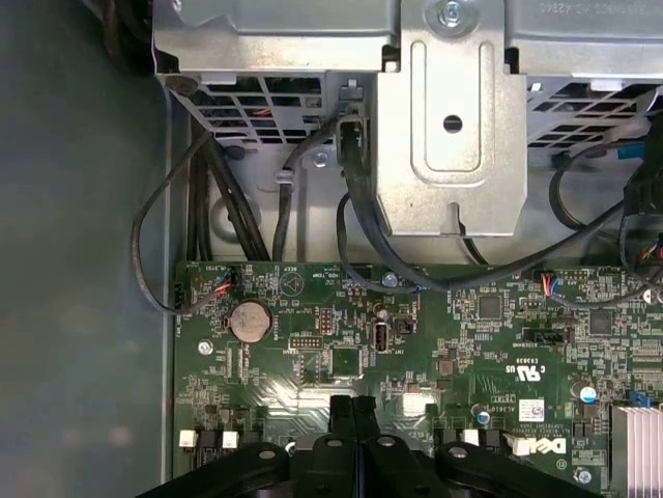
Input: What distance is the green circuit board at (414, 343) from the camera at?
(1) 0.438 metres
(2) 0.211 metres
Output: 2
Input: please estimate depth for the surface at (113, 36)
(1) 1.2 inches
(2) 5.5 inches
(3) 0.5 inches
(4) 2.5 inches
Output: 2
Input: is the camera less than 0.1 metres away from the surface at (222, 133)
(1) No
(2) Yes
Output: 1
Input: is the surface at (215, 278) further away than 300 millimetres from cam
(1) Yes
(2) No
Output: 2
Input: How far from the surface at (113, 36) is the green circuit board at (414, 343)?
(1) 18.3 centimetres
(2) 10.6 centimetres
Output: 1
